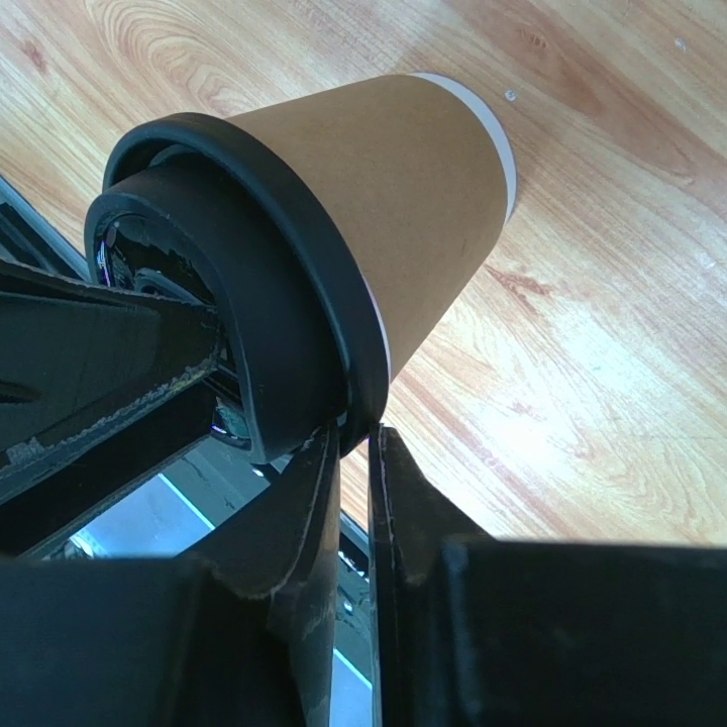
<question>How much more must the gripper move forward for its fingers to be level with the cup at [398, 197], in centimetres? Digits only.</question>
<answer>4.1</answer>
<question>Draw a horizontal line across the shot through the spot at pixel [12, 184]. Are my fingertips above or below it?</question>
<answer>below</answer>
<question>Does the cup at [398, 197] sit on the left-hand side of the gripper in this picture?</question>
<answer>no</answer>
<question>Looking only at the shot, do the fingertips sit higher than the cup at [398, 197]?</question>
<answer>no</answer>
